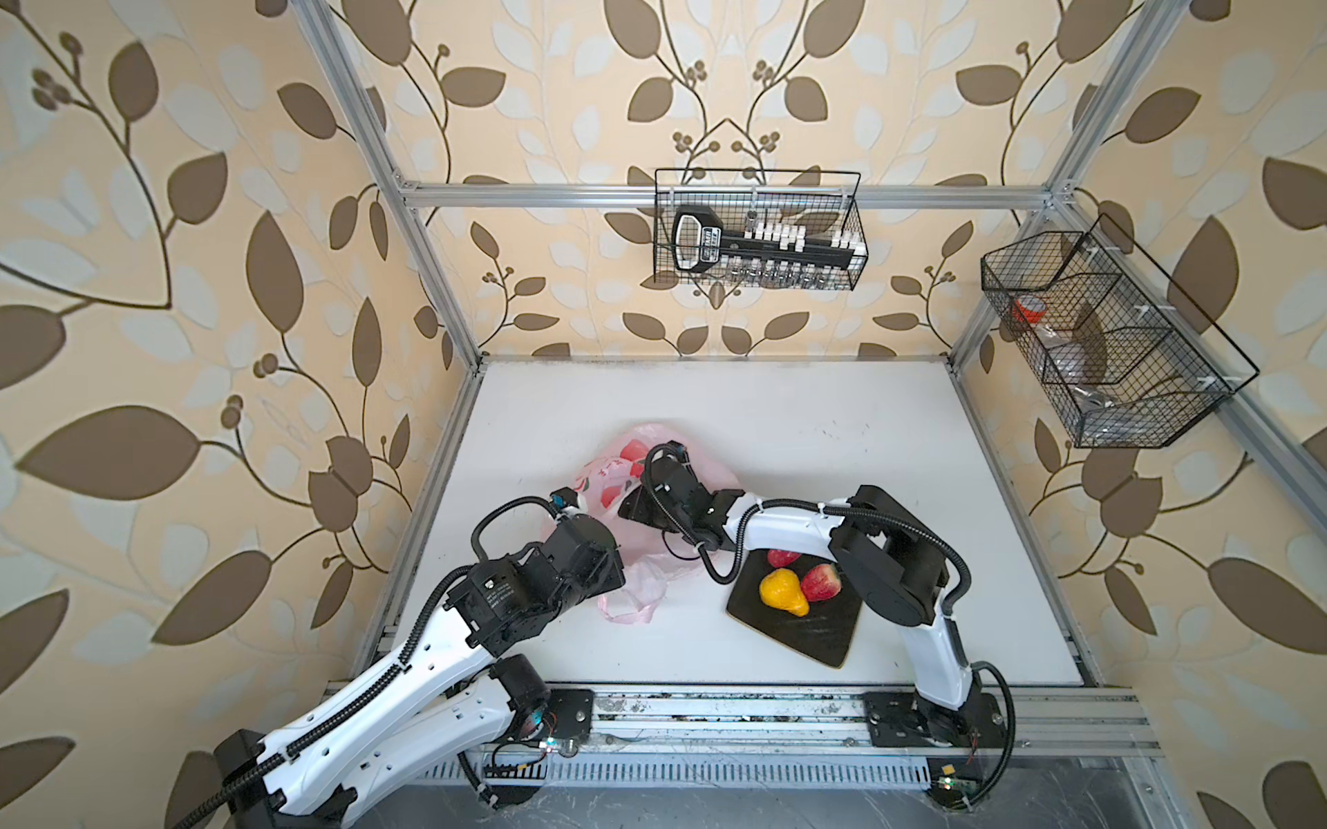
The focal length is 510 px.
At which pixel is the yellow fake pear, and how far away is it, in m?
(779, 588), 0.814 m
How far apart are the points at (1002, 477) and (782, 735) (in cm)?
71.1
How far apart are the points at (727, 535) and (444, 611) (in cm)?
34.4
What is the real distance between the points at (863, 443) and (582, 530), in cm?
73.6
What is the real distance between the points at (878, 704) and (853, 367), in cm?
73.4
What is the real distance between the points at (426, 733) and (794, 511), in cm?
47.5
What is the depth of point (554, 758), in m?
0.723
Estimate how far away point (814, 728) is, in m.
0.751
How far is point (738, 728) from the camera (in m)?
0.747
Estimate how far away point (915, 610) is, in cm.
50.5
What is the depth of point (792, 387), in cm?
121.1
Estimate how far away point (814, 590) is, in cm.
83.7
